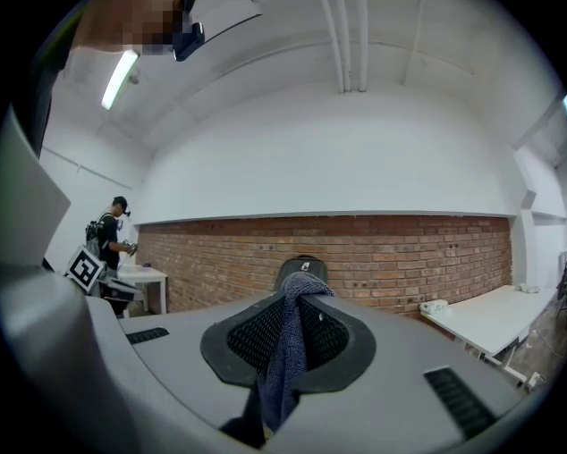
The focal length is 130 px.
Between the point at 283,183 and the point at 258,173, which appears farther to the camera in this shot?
the point at 258,173

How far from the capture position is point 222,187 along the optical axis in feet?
3.655

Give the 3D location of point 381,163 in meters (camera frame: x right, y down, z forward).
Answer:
(0.643, -0.425, 0.720)

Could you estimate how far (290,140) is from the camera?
0.979m

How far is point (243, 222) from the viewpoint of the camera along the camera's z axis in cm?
114.5

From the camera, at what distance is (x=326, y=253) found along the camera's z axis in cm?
87.2

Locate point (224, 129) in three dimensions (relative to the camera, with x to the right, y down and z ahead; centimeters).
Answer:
(-70.6, -115.8, 133.9)

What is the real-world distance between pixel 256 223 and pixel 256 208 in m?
0.183

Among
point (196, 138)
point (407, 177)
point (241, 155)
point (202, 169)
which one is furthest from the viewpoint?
point (196, 138)

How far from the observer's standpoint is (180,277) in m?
1.288

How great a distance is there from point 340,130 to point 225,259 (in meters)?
1.420

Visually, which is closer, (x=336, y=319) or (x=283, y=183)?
(x=336, y=319)

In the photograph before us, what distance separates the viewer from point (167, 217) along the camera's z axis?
4.487ft

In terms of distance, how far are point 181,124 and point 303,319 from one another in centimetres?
302.5

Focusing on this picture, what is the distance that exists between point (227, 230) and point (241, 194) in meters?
0.375

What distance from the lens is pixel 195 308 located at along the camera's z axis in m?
1.131

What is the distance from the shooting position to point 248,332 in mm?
63

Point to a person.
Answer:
[113, 239]
